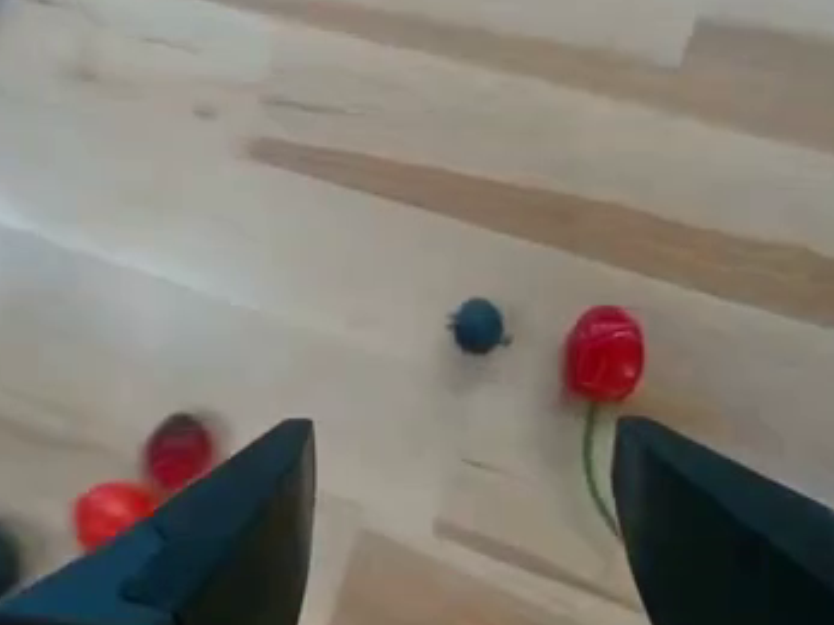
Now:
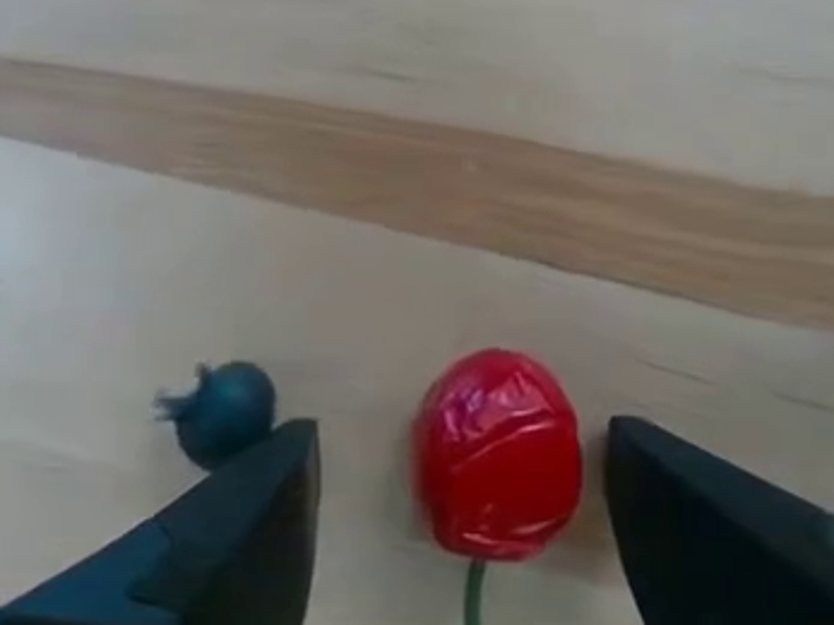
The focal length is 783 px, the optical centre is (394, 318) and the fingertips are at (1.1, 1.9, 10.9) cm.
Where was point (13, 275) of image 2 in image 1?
[379, 260]
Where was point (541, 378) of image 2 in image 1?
[628, 319]
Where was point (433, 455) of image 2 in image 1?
[574, 349]
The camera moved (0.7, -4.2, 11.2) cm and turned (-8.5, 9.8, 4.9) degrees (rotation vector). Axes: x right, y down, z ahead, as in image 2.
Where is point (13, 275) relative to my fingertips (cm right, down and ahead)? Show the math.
Same point in image 1: (379, 260)
Lens distortion: small
Corrected for the turn = (379, 260) rotated by (8.5, -9.8, -4.9) degrees = (231, 146)
Disparity in x = 231 − 13 = 218 px
Pixels from centre = 231 − 394 = -163 px
Depth = (focal length × move right − pixels from centre × move ahead) / disparity = (783 × 0.7 − (-163) × 11.2) / 218 = (548.1 − (-1825.6)) / 218 = 2373.7 / 218 = 10.9 cm
Right of the camera = (x − centre x) × depth / focal length = (13 − 394) × 10.9 / 783 = -5.3 cm
Down from the camera = (y − centre y) × depth / focal length = (275 − 318) × 10.9 / 783 = -0.6 cm
Offset = (right, down, depth) − fingertips = (-5.3, -0.6, 10.9) − (1.1, 1.9, 10.9) = (-6.4, -2.5, 0.0) cm
Is that point where the fingertips would close? no
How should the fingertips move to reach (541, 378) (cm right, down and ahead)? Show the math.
Same point in image 1: (628, 319)
Lens distortion: small
Corrected for the turn = (628, 319) rotated by (8.5, -9.8, -4.9) degrees = (484, 190)
Disparity in y = 190 − 378 = -188 px
Pixels from centre = 190 − 318 = -128 px
Depth = (focal length × move down − pixels from centre × move ahead) / disparity = (783 × (-4.2) − (-128) × 11.2) / (-188) = (-3288.6 − (-1433.6)) / (-188) = -1855 / (-188) = 9.9 cm
Right of the camera = (x − centre x) × depth / focal length = (541 − 394) × 9.9 / 783 = 1.9 cm
Down from the camera = (y − centre y) × depth / focal length = (378 − 318) × 9.9 / 783 = 0.8 cm
Offset = (right, down, depth) − fingertips = (1.9, 0.8, 9.9) − (1.1, 1.9, 10.9) = (0.8, -1.1, -1.0) cm
Is that point where the fingertips would close? maybe
